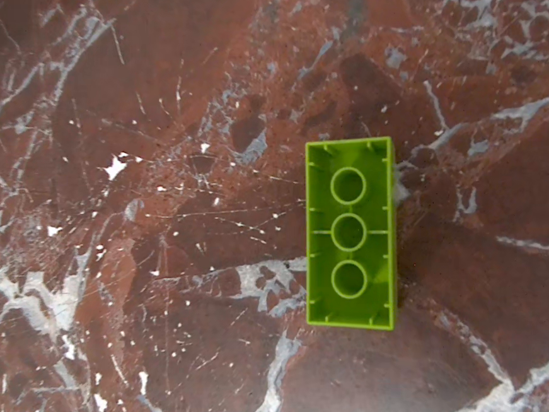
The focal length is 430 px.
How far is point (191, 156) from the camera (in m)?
0.204
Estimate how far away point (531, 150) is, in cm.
15.8
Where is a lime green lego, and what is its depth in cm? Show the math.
Location: (350, 168)
Edge pixels: (307, 234), (395, 233)
Apparent size = sqrt((395 - 307)**2 + (234 - 233)**2) = 88 px
True size ~ 3.2 cm
Distance from the camera = focal length * true size / apparent size = 430 * 3.2 / 88 = 15.6 cm
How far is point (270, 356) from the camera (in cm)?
18.6
